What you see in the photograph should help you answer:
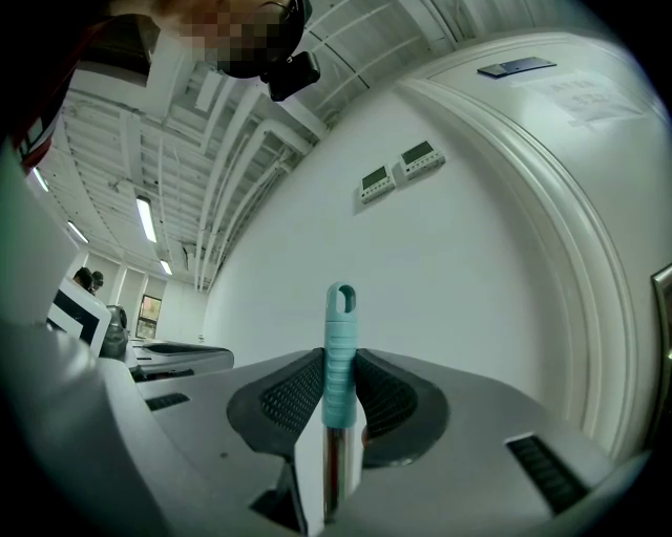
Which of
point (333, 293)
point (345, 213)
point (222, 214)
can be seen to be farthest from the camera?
point (222, 214)

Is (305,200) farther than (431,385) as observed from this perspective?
Yes

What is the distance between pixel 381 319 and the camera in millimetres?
244

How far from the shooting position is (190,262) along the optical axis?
2.876m

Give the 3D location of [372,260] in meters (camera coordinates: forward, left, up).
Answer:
(0.296, -0.064, 0.016)

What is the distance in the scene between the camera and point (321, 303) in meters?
0.355

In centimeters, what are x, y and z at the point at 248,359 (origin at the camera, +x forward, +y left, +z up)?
(58.0, 39.1, -39.2)

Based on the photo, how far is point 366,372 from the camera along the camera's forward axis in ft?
0.288

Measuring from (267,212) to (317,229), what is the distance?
868 mm

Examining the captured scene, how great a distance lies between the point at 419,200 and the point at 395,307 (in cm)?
19.9

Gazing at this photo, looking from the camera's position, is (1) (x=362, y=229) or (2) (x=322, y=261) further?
(2) (x=322, y=261)

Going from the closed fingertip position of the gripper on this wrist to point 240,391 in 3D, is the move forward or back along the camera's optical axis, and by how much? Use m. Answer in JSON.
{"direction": "back", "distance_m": 0.060}

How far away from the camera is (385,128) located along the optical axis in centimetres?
41.7

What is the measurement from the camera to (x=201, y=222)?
1573mm

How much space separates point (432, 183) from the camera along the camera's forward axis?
252mm

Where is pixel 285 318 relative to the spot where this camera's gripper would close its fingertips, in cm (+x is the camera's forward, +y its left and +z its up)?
(34.5, 15.3, -9.5)

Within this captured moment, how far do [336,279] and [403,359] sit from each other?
0.270 m

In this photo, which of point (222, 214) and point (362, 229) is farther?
point (222, 214)

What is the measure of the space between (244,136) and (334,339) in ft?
4.679

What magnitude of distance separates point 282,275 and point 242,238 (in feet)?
5.057

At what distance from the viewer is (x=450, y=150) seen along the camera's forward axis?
236mm

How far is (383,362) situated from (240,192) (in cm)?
215.0

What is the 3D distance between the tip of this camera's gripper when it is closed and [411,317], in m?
0.156

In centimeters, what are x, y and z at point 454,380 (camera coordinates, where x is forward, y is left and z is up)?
(5.1, -5.0, -4.8)

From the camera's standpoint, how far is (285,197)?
0.899m

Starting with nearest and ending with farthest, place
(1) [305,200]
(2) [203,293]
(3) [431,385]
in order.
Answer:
1. (3) [431,385]
2. (1) [305,200]
3. (2) [203,293]

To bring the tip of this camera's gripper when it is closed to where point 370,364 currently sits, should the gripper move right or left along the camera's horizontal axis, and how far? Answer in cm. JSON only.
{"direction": "right", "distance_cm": 2.6}
